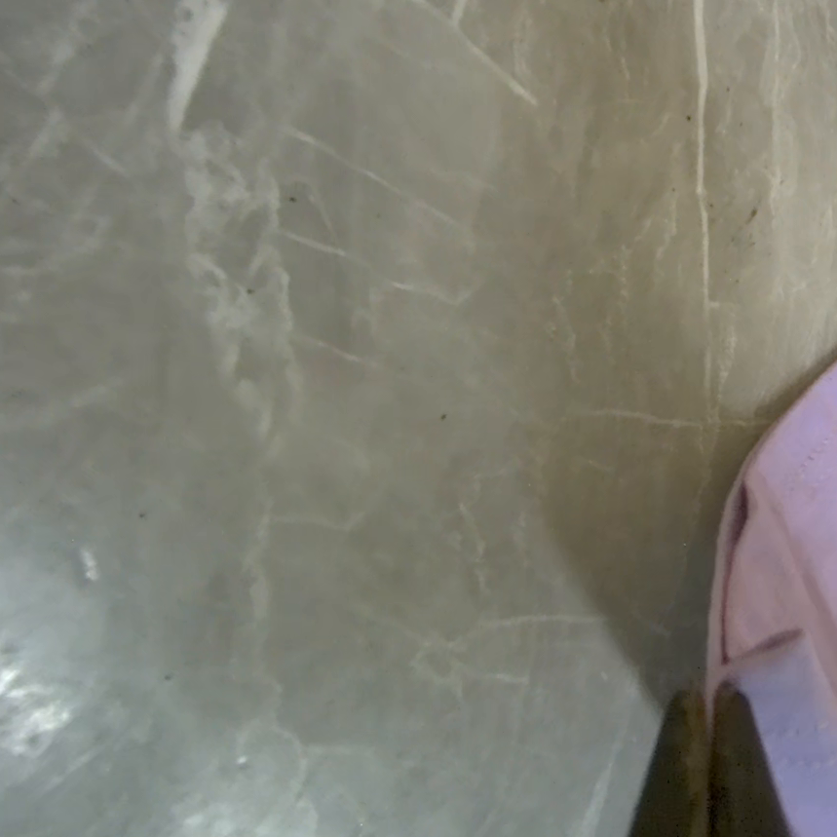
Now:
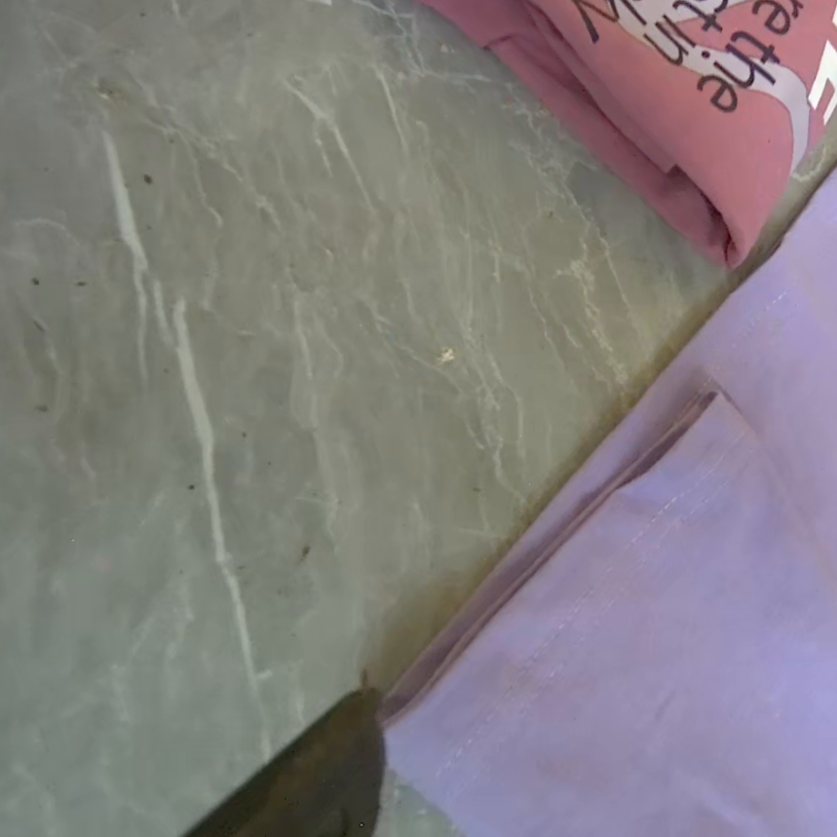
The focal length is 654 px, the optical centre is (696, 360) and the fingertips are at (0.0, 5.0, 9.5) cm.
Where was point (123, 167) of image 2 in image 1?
out of view
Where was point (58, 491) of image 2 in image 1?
[604, 77]
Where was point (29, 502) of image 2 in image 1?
[585, 77]
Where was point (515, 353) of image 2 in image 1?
out of view
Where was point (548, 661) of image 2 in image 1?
out of view
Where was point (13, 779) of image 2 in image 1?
[552, 307]
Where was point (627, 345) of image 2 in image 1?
out of view
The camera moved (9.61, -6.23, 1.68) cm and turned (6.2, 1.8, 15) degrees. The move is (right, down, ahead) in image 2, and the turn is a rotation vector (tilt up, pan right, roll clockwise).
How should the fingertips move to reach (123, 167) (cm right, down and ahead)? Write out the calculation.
Match in image 1: out of view, so can't triangulate
Depth by eye ≈ 15.6 cm
Right of the camera ≈ -13.7 cm
Down from the camera ≈ -4.3 cm
From the fingertips = (right, down, depth) − fingertips = (-13.7, -4.3, 15.6) − (0.0, 5.0, 9.5) = (-13.7, -9.3, 6.1) cm
Would the fingertips close on that exact spot? no
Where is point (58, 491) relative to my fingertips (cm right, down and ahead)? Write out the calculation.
Match in image 1: (604, 77)
Lens distortion: small
With the camera's turn undone = (604, 77) rotated by (-6.2, -1.8, -15) degrees = (528, 190)
Disparity in x = 528 − 58 = 470 px
Pixels from centre = 528 − 696 = -168 px
Depth = (focal length × move right − pixels from centre × move ahead) / disparity = (654 × 9.61 − (-168) × 1.68) / 470 = (6284.94 − (-282.24)) / 470 = 6567.18 / 470 = 14.0 cm
Right of the camera ≈ -13.7 cm
Down from the camera ≈ 2.6 cm
From the fingertips = (right, down, depth) − fingertips = (-13.7, 2.6, 14.0) − (0.0, 5.0, 9.5) = (-13.7, -2.4, 4.5) cm
Would the fingertips close on that exact spot? no
